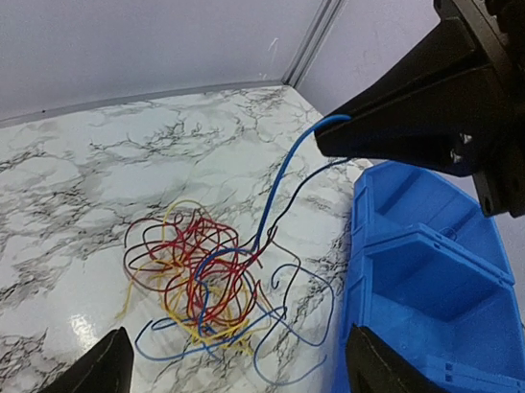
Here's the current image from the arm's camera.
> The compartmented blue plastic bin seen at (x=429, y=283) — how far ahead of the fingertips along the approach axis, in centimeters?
19.3 cm
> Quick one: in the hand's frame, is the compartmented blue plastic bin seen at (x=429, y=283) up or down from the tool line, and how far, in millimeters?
down: 169 mm
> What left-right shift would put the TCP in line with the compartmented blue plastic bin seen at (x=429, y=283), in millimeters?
right: 237 mm
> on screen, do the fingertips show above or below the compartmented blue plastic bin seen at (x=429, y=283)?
below
